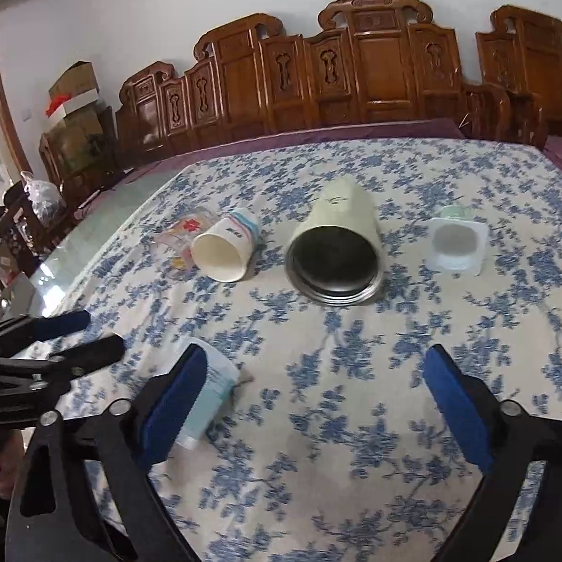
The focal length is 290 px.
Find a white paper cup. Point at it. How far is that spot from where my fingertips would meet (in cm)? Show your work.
Where the fingertips would meet: at (317, 349), depth ≈ 12.9 cm
White paper cup: at (222, 252), depth ≈ 32.5 cm
Forward = object depth - fingertip depth = 32.5 - 12.9 = 19.6 cm
Right of the fingertips ≈ -11.0 cm
Down from the fingertips ≈ -5.8 cm
Total distance = √(forward² + right² + down²) = √(19.6² + (-11.0)² + (-5.8)²) = 23.2 cm
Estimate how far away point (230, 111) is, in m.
1.29
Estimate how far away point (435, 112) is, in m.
1.04
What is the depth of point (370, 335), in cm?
25.0
